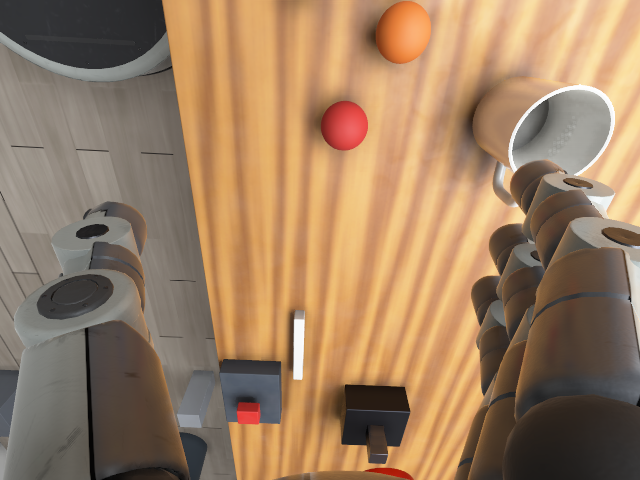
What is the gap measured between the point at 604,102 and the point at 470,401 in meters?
0.554

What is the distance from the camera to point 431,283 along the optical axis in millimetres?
497

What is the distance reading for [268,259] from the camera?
0.478m

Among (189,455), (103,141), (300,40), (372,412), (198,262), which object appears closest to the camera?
(300,40)

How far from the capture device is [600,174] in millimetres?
409

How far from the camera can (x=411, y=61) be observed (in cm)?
34.9

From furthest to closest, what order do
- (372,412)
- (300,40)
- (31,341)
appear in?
(372,412) → (300,40) → (31,341)

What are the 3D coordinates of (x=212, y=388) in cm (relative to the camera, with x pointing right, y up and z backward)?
(-55.3, -76.4, -174.8)

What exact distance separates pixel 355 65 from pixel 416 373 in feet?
1.653

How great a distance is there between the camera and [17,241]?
135.5 cm

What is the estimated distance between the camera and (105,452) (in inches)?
2.37

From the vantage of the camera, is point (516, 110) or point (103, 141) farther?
point (103, 141)

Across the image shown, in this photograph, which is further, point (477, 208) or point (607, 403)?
point (477, 208)

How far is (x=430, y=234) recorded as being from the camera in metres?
0.455

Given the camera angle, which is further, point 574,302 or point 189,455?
point 189,455

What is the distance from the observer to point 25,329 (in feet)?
0.275

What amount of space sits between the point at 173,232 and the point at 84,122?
0.460 meters

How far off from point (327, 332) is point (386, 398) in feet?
0.563

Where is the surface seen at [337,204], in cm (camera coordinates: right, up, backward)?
(2.2, 4.5, -43.3)

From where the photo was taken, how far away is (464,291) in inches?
19.86

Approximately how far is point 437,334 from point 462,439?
1.061 ft

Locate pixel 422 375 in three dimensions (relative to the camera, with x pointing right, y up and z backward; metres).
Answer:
(0.182, -0.241, -0.604)

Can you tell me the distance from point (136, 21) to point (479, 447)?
959 mm
